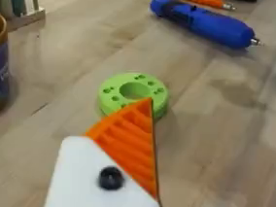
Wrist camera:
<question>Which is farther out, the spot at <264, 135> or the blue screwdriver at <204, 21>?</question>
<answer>The blue screwdriver at <204, 21></answer>
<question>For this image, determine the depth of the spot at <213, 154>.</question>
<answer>39.7 cm</answer>
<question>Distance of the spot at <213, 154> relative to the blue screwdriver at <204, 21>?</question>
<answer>27.6 cm</answer>
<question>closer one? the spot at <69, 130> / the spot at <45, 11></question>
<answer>The spot at <69, 130></answer>
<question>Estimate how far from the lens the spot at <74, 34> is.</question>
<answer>60.2 cm</answer>
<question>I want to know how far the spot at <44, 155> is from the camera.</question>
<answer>38.2 cm</answer>
